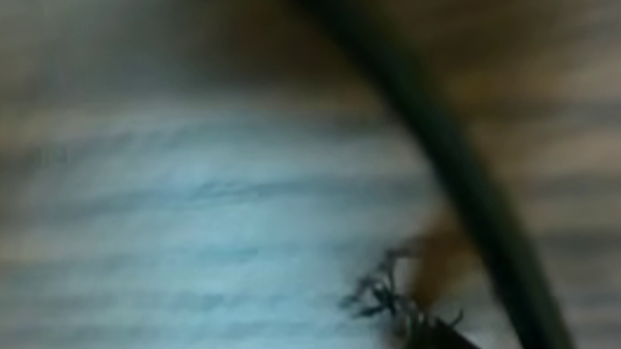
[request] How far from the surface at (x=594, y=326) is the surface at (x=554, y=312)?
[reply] Around 0.2 in.
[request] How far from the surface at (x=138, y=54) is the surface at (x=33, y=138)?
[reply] Around 0.7 in.
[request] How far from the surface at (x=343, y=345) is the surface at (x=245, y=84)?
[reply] Around 1.6 in.
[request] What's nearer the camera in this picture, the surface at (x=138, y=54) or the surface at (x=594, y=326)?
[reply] The surface at (x=138, y=54) is the nearer one.
